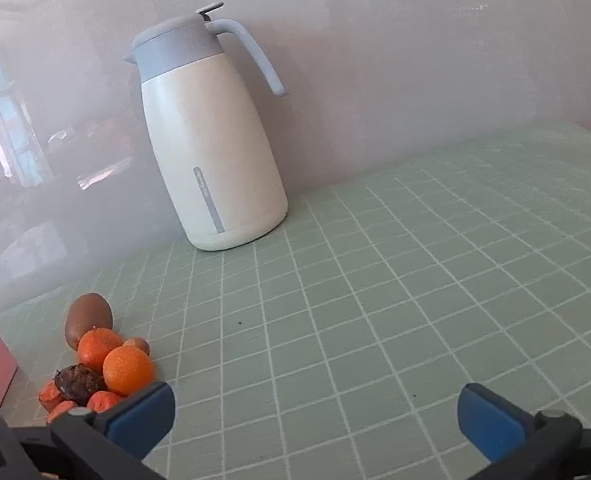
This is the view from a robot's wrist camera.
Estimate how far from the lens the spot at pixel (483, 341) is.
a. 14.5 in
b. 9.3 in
b
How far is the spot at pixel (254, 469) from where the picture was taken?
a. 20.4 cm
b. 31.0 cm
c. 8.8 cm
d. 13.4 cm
a
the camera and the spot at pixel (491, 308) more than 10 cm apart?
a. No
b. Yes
b
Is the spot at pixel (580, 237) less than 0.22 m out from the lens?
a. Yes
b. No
b
